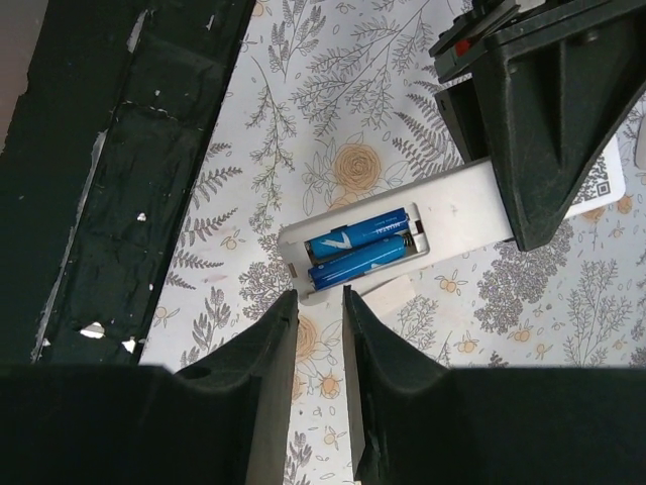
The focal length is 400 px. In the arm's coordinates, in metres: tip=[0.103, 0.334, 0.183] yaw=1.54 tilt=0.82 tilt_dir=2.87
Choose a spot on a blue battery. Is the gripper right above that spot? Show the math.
Blue battery: at (373, 229)
Spot straight below the gripper: (306, 286)
Error right in the image ≈ 0.027 m
Error up in the image ≈ 0.025 m
Image right, in the arm's axes = (cos(yaw), sin(yaw)) = (cos(1.54), sin(1.54)) = (0.031, 1.000)
Image up, in the arm's axes = (-sin(yaw), cos(yaw)) = (-1.000, 0.031)
Move = error right · image right + error up · image up = 0.027 · (0.031, 1.000) + 0.025 · (-1.000, 0.031) = (-0.024, 0.028) m
Target = tip + move = (0.103, 0.334) + (-0.024, 0.028) = (0.079, 0.362) m
Distance to move = √((-0.024)² + 0.028²) = 0.037 m
Lined up (within 0.02 m)? 0.037 ≥ 0.02, so no
